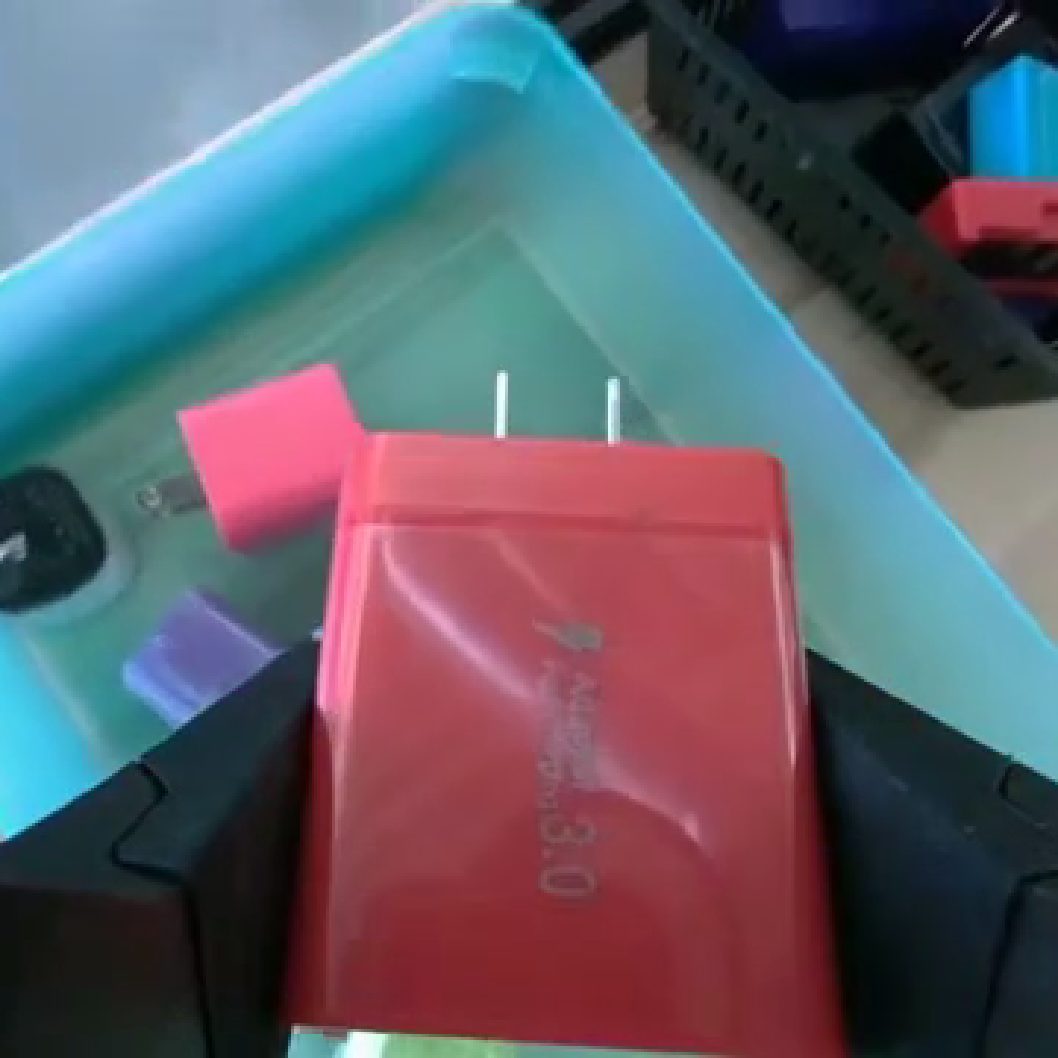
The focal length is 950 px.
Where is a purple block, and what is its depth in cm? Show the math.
Position in the image: (201, 650)
Edge pixels: (154, 711), (235, 618)
Apparent size = √((235 - 154)² + (711 - 618)²) = 123 px
Actual size ≈ 2.9 cm
Distance = focal length · actual size / apparent size = 950 · 2.9 / 123 = 22.4 cm
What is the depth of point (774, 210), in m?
0.27
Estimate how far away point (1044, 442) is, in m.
0.28
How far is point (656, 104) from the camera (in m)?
0.28
